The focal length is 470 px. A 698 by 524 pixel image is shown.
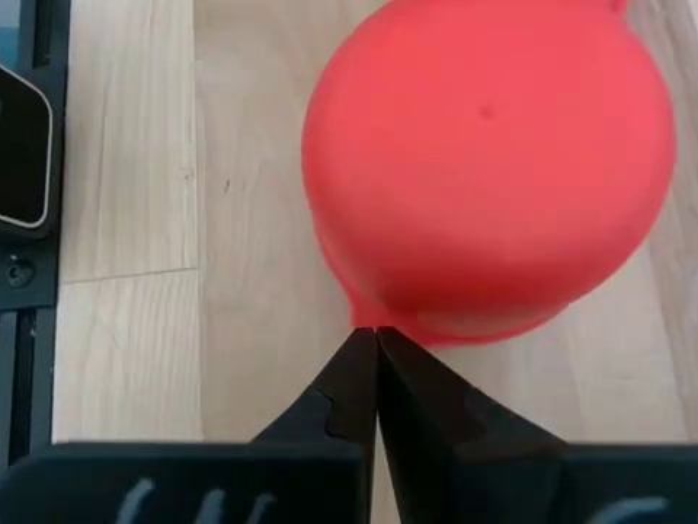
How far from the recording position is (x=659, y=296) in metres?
0.11

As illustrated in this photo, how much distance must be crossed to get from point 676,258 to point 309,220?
0.09 meters

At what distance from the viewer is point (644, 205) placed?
71mm

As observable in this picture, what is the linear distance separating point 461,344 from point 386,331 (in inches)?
0.81

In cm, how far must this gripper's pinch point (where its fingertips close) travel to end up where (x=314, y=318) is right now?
1.8

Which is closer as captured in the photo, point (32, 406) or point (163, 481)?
point (163, 481)

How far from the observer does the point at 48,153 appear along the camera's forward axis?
0.13 metres

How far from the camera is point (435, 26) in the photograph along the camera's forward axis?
0.08m

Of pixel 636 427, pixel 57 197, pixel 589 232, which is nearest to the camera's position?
pixel 589 232

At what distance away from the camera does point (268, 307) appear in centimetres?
12.2

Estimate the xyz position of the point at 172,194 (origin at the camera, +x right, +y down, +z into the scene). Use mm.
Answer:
(-50, -19, 131)

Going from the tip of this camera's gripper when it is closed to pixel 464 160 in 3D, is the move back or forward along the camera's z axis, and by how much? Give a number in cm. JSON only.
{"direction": "back", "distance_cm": 3.7}

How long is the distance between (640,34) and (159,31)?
0.445 feet

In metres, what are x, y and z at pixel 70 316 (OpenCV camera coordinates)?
(-0.079, 0.015, 0.128)

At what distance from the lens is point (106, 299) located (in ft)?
0.42

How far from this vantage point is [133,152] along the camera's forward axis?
5.34 inches

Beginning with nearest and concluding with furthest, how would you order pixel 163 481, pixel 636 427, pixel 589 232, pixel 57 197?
1. pixel 163 481
2. pixel 589 232
3. pixel 636 427
4. pixel 57 197

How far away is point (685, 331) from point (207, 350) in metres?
0.11

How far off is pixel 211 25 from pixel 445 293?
0.12 meters

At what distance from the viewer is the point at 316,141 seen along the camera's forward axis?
0.08 metres

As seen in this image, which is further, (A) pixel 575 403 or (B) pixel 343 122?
(A) pixel 575 403

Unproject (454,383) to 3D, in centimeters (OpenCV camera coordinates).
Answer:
(1.7, 1.9, 7.5)

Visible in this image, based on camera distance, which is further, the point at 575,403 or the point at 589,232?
the point at 575,403

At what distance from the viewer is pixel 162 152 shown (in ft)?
0.44

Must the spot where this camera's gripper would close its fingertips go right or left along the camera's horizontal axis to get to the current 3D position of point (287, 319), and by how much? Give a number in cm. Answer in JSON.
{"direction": "left", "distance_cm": 2.1}

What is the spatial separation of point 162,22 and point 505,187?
0.413 ft

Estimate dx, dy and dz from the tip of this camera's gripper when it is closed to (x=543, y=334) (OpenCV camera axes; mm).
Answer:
(40, -2, 3)
